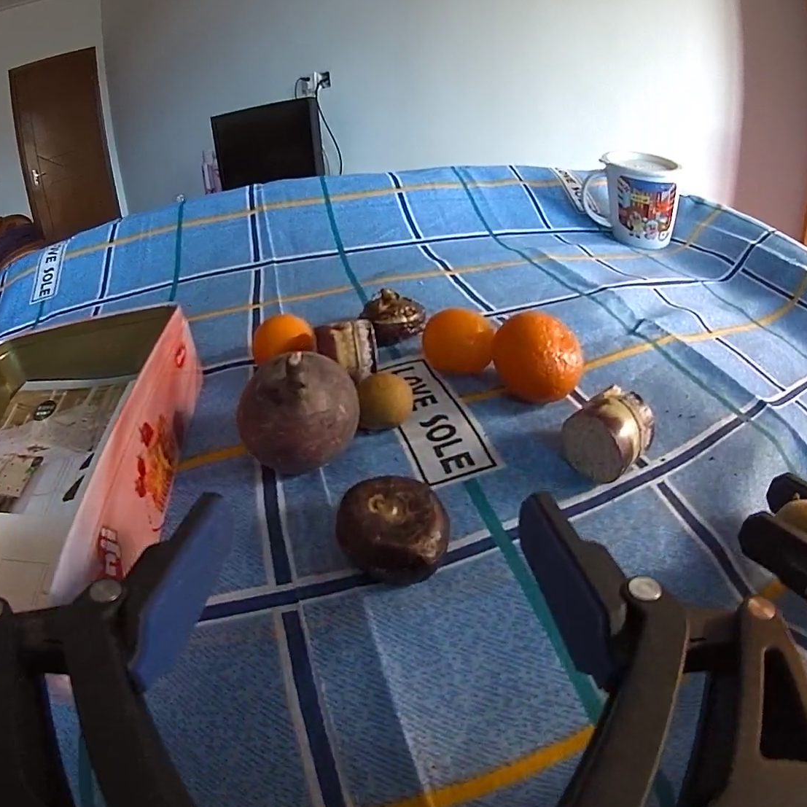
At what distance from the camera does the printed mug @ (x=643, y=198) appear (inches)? Its depth is about 15.1 in.
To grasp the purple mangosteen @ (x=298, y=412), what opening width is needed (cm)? About 4.6 cm, judging by the image.
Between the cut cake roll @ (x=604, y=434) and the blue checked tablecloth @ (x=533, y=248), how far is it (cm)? I get 28.4 cm.
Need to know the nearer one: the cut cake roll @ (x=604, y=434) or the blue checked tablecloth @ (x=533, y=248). The cut cake roll, I think.
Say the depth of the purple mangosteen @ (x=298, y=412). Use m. That's 0.161 m.
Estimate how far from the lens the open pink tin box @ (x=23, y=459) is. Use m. Maybe 0.192 m.
